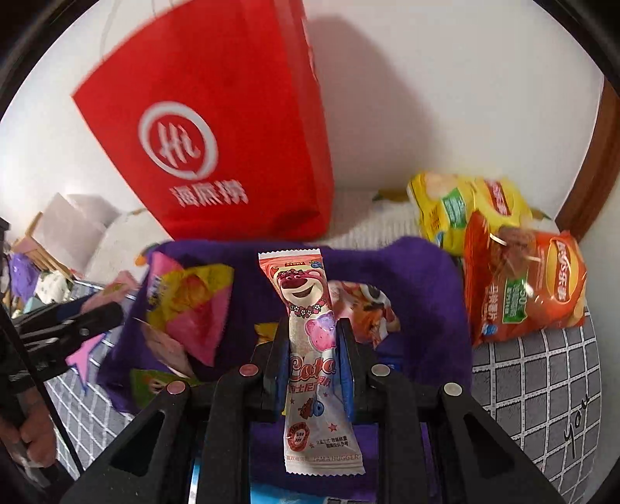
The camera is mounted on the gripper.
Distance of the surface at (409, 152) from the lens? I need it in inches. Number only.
11
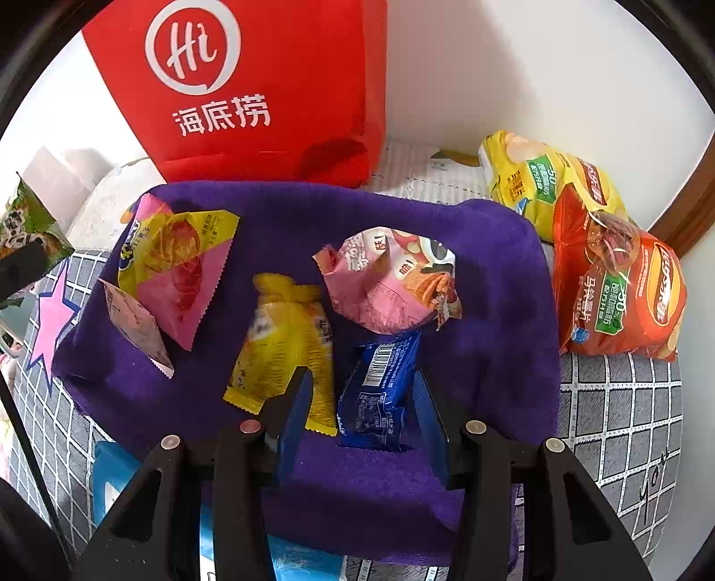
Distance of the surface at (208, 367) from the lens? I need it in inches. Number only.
6
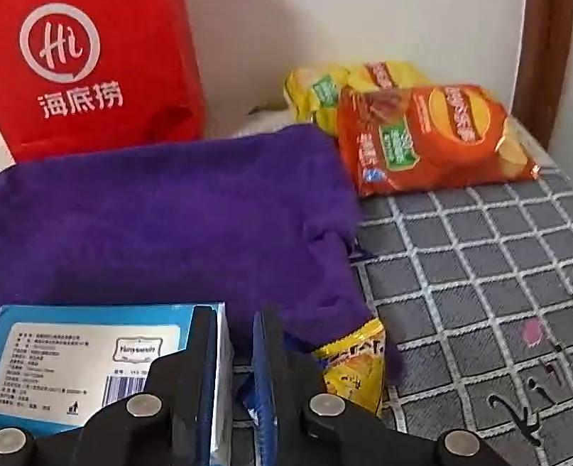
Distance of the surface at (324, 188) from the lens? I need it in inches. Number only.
14
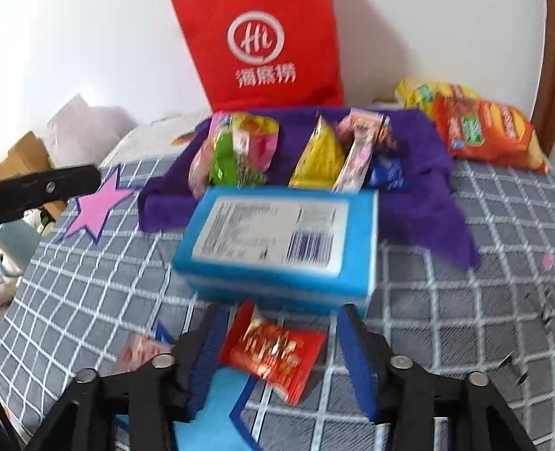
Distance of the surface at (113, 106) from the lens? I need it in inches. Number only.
22
